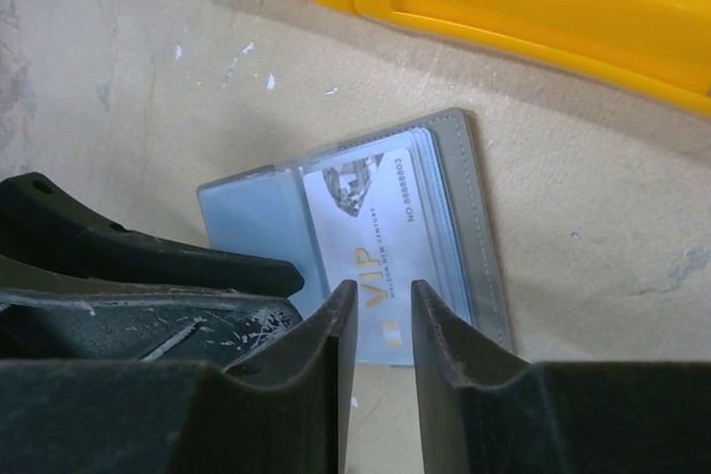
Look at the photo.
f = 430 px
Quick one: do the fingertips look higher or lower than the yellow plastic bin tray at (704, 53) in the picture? The fingertips are lower in the picture.
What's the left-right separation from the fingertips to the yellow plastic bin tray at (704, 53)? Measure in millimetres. I'd say 68 millimetres to the right.
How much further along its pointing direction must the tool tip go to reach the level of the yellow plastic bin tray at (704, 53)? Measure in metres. About 0.005 metres, forward only.
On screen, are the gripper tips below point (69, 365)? No.
